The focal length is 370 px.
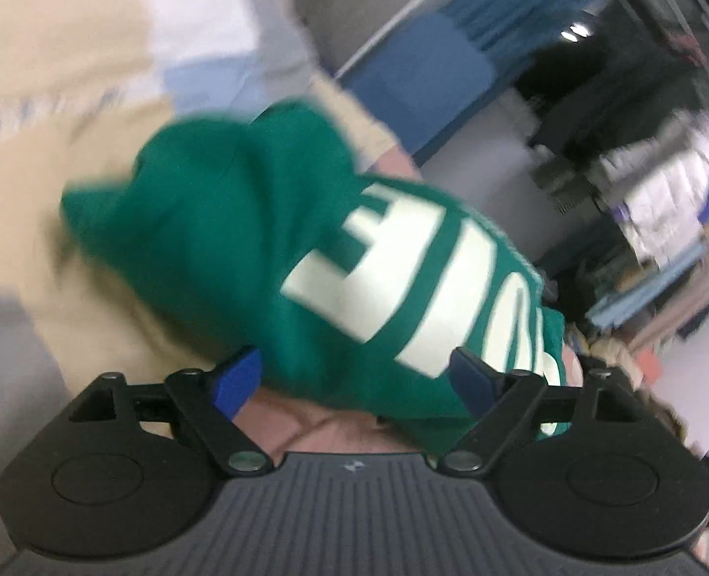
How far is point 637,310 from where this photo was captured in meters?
1.519

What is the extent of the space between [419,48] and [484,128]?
1.084m

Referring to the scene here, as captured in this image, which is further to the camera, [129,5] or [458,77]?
[458,77]

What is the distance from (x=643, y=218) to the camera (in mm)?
1057

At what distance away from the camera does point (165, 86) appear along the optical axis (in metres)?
0.267

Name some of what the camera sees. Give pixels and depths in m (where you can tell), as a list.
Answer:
- green sweatshirt [239, 233]
- clothes rack [651, 170]: 1.087 m
- patchwork quilt [39, 121]

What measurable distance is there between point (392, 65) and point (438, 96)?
200 mm

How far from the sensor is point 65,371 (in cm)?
13.5

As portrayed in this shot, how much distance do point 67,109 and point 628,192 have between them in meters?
1.639

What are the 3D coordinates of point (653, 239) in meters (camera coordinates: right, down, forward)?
(1.181, -0.171, 1.074)

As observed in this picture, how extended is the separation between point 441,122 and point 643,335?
4.715 ft

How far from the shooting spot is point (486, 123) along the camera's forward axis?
195.5 centimetres

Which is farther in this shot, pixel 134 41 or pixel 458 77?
pixel 458 77

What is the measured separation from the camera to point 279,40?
1.335ft

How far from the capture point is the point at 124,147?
0.233m

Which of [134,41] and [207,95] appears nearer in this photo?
[134,41]

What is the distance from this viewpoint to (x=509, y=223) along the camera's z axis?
2.271 m

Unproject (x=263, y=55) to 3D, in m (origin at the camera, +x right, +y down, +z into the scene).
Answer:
(-0.116, -0.292, 0.384)
